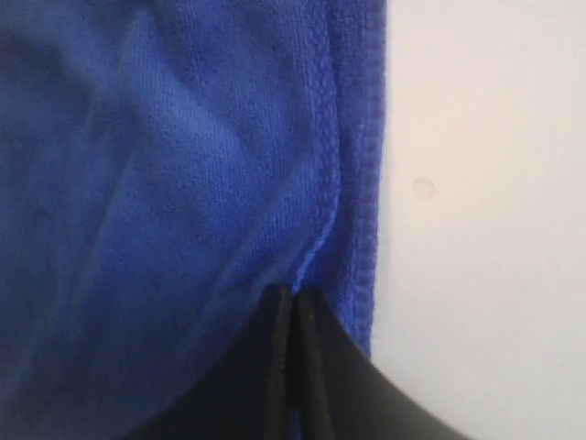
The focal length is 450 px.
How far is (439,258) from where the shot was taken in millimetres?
122

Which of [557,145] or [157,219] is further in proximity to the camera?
[157,219]

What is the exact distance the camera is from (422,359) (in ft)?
0.413

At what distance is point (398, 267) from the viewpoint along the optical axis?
12.6 cm

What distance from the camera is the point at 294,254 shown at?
0.418 feet

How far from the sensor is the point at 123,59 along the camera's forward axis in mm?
142

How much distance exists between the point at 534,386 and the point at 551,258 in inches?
1.30

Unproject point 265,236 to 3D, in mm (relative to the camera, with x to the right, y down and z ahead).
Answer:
(-7, 11, 130)

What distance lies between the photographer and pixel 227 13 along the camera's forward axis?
0.130 meters

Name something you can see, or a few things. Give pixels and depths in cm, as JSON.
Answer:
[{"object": "towel", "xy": [183, 183], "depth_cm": 13.6}, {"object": "stitched hem", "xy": [366, 183], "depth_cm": 12.3}]

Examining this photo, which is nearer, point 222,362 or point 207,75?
point 222,362

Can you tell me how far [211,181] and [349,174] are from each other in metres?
0.041

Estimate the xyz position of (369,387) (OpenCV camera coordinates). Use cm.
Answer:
(1.2, 3.0, 7.3)

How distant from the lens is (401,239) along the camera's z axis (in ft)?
0.412

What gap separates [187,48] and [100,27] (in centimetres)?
3.3

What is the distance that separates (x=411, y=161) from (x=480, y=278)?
0.115 ft

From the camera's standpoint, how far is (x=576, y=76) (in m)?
0.105

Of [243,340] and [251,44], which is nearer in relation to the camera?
[243,340]
